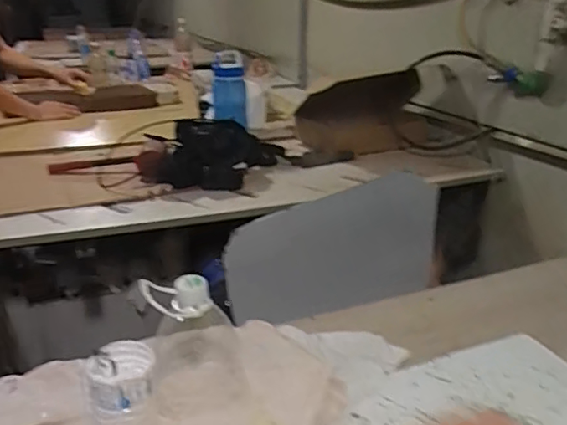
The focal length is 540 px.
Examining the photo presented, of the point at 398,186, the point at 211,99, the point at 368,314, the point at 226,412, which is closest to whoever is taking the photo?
the point at 226,412

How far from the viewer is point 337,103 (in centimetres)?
151.8

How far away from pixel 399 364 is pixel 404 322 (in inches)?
4.04

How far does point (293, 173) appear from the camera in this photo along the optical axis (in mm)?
1454

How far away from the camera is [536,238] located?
149.4 centimetres

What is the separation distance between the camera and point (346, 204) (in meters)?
1.301

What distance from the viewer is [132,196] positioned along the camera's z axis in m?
1.341

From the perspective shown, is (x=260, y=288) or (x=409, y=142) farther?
(x=409, y=142)

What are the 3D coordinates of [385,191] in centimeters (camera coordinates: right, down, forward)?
(24.9, -5.2, 131.4)

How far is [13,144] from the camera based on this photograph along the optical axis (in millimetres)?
1747

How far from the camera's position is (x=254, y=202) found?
50.97 inches

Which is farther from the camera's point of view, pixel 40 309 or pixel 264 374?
pixel 40 309

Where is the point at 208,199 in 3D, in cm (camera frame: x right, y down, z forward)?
(-18.0, -3.1, 130.1)

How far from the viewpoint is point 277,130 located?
1.753m

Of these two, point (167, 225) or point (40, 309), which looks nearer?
point (167, 225)

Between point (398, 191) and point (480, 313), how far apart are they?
1.861ft

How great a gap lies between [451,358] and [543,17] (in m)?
0.888

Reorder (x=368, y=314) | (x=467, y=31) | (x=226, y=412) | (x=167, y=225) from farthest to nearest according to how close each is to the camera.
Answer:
(x=467, y=31) > (x=167, y=225) > (x=368, y=314) > (x=226, y=412)

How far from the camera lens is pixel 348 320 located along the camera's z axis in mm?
777

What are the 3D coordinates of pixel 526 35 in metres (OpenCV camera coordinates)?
(0.592, -0.432, 1.316)

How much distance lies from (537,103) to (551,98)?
0.119 ft

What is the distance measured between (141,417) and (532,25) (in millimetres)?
1241

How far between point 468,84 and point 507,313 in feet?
3.126
